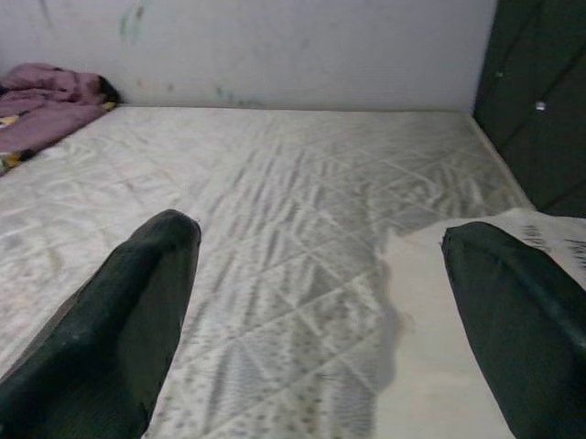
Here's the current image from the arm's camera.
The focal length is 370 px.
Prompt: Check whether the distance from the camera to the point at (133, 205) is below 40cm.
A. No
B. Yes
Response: A. No

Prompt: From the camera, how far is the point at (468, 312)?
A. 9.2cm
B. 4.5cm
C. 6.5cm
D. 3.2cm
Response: A. 9.2cm

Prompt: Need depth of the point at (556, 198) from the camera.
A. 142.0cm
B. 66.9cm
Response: B. 66.9cm

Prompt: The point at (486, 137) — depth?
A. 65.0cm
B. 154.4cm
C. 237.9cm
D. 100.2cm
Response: D. 100.2cm

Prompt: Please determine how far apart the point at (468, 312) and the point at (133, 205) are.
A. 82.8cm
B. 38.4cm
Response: A. 82.8cm

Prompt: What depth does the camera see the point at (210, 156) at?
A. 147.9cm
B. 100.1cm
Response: B. 100.1cm

